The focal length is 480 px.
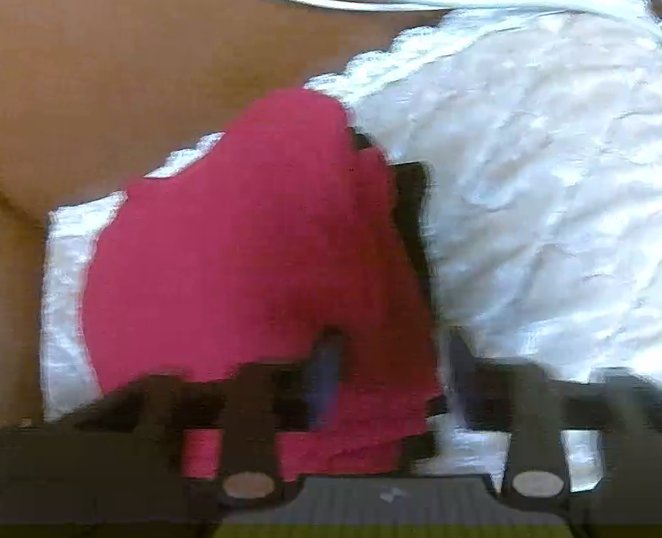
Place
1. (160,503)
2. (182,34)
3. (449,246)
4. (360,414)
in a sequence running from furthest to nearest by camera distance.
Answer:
(182,34) → (449,246) → (360,414) → (160,503)

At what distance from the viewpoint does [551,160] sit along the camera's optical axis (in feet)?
0.585

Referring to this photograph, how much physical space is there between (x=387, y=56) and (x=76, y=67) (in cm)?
22.3

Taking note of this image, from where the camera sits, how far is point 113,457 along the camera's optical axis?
64 mm

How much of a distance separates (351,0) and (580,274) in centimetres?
16.9

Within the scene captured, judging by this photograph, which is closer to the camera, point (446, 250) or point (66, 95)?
point (446, 250)

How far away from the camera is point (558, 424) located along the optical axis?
0.238 ft

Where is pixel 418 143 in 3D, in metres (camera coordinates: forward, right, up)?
(0.216, 0.039, 0.057)

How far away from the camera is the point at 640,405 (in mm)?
72

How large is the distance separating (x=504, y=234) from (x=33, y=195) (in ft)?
1.314

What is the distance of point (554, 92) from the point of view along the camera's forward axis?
0.182 m

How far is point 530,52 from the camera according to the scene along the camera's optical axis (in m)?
0.191

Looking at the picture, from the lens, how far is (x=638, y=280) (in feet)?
0.505

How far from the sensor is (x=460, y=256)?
19.4cm

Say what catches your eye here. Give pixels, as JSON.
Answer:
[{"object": "red cloth", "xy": [234, 272]}]

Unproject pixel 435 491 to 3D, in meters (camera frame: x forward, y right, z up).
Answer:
(0.060, 0.013, -0.029)

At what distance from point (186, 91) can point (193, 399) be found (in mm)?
248

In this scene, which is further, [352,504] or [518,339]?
[518,339]
